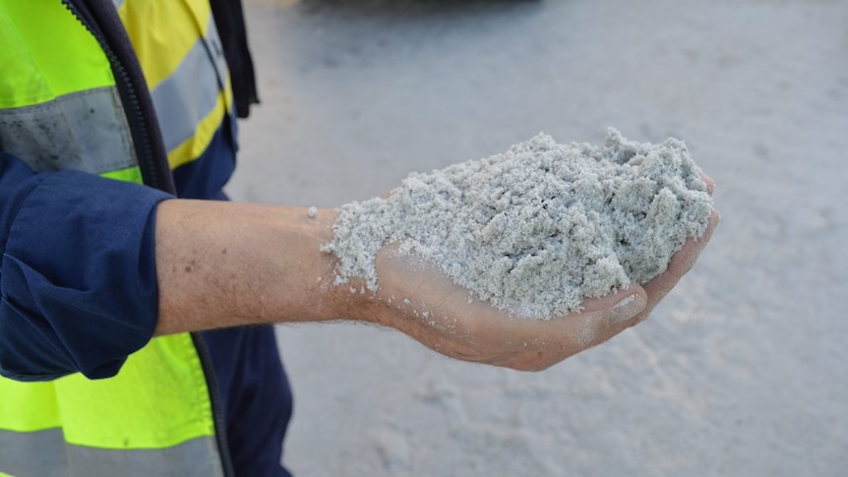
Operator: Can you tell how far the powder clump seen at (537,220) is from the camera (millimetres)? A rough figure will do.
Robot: 510
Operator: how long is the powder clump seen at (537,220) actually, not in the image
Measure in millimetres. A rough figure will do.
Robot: 175
